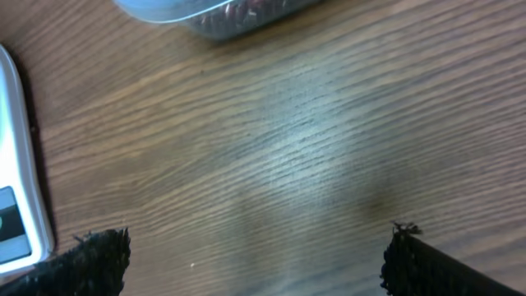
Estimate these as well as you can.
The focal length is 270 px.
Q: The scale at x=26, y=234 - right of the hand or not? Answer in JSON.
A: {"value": false}
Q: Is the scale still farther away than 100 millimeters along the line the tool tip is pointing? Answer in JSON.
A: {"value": false}
